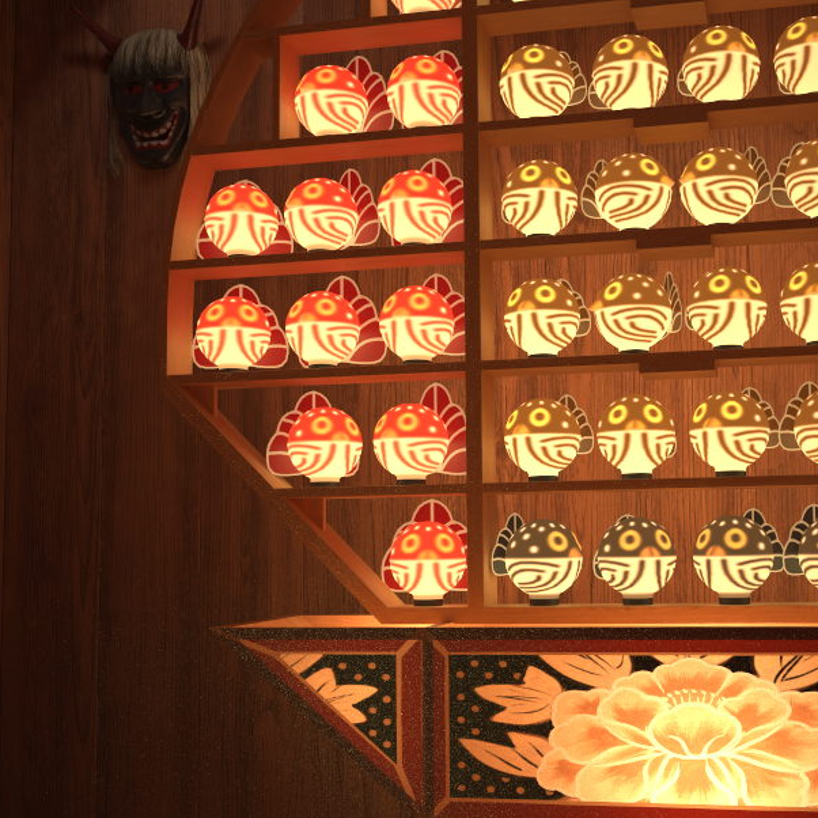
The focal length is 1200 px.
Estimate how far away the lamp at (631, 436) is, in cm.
213.7
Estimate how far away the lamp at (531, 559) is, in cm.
215.7
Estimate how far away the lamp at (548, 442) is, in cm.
217.6
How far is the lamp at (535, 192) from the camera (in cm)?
220.7
